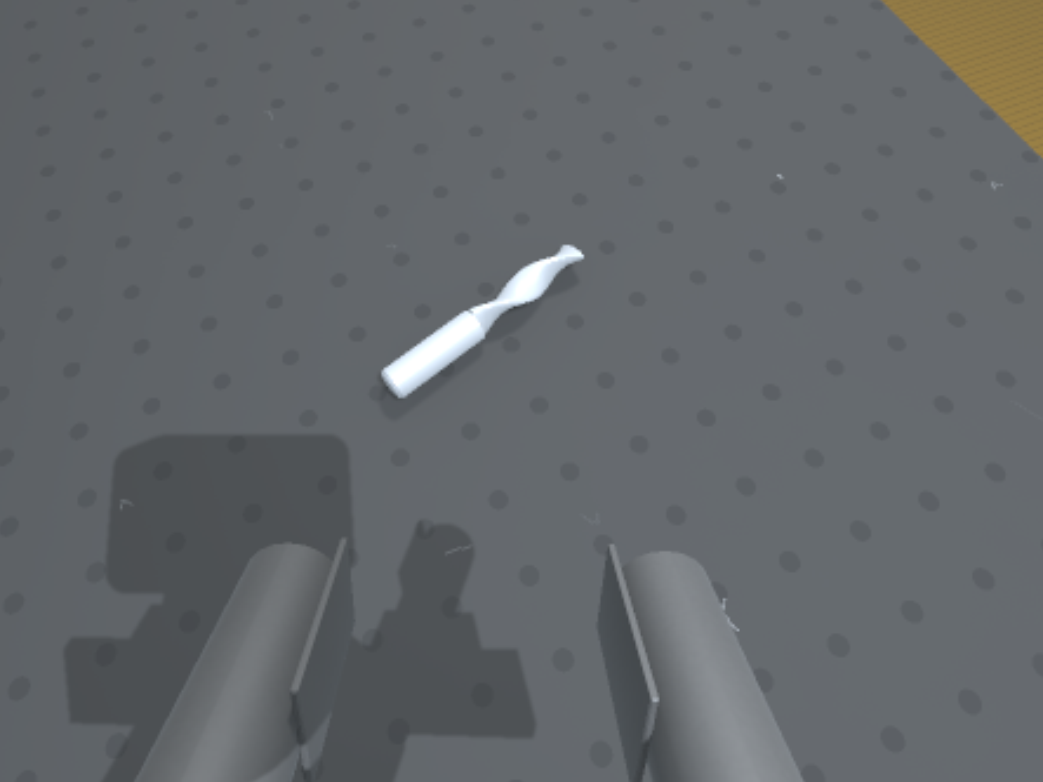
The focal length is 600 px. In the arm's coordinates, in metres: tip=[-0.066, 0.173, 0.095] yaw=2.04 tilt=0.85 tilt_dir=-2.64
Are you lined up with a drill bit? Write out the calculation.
Drill bit: at (472, 326)
Where the gripper would land if it went straight down: (489, 618)
Error right in the picture ~ -0.007 m
Error up in the picture ~ 0.099 m
Picture right, in the arm's axes = (cos(yaw), sin(yaw)) = (cos(2.04), sin(2.04)) = (-0.452, 0.892)
Picture up, in the arm's axes = (-sin(yaw), cos(yaw)) = (-0.892, -0.452)
Move = error right * picture right + error up * picture up = -0.007 * (-0.452, 0.892) + 0.099 * (-0.892, -0.452) = (-0.085, -0.051) m
Goal = tip + move = (-0.066, 0.173) + (-0.085, -0.051) = (-0.151, 0.122) m
Length of the move = sqrt((-0.085)**2 + (-0.051)**2) = 0.099 m
Lined up (within 0.02 m)? 0.099 >= 0.02, so no
